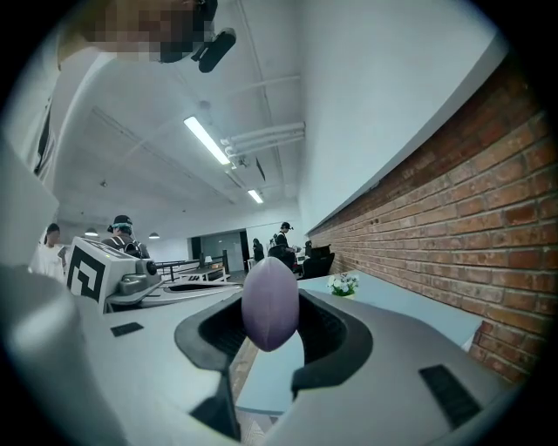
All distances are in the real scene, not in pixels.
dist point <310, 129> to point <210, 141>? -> ~1.52 m
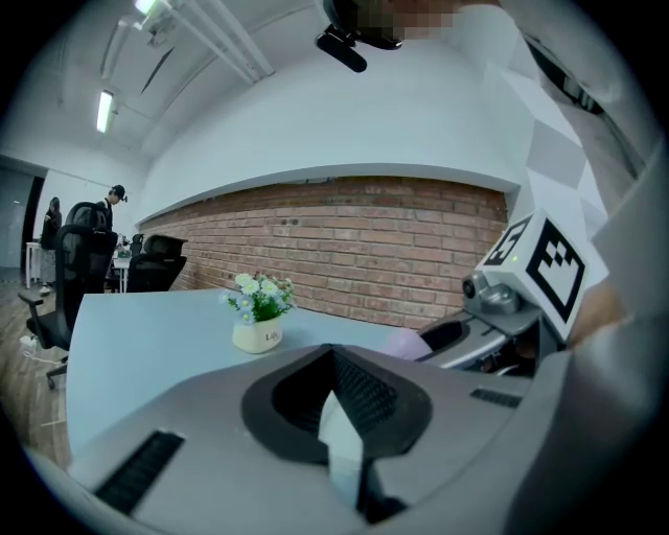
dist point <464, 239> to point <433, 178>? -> ~0.30 m
